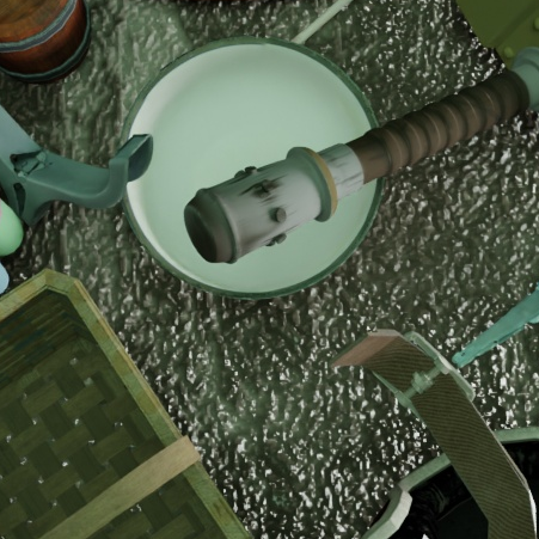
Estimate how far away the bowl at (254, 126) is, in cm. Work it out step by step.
Edge pixels: (252, 37), (252, 299)
True span ≈ 15.6 cm
Span in pixels = 299 - 37 = 262 px
Focal length ≈ 1100 px
Depth = focal length · true span / span in pixels = 1100 · 15.6 / 262 = 65.5 cm
